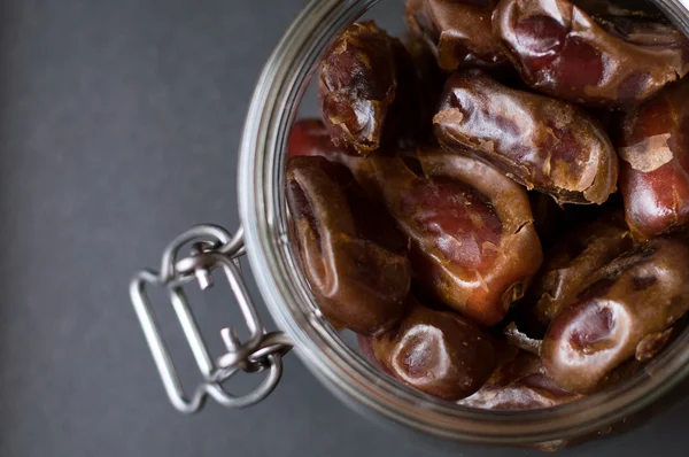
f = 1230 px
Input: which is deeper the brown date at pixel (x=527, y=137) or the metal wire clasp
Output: metal wire clasp
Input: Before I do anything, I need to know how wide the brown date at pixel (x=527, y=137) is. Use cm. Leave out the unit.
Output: 1.7
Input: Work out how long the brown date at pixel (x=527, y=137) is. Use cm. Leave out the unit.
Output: 3.7
